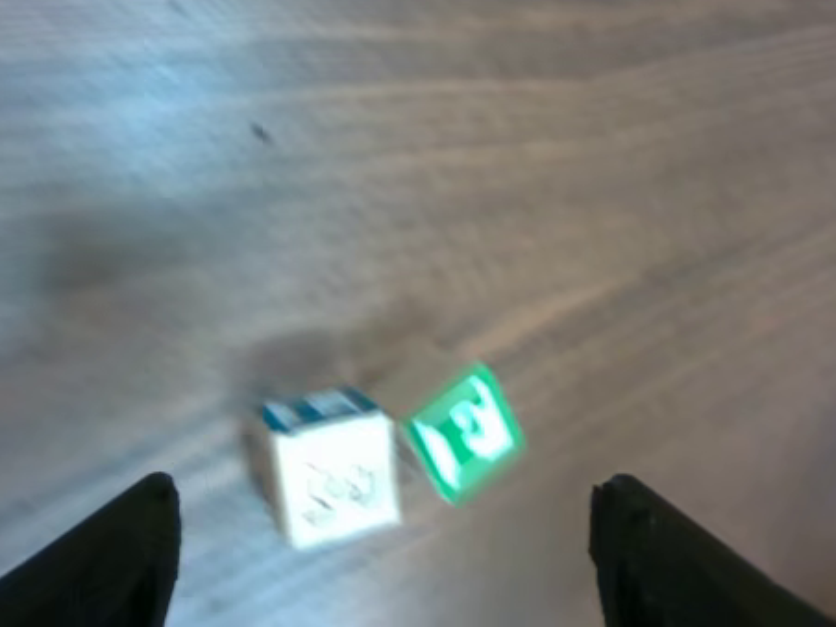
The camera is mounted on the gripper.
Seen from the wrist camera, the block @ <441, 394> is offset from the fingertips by 0.6 in to the right.
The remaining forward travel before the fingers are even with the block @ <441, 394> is 2.5 in.
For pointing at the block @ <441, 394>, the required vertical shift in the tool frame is down.
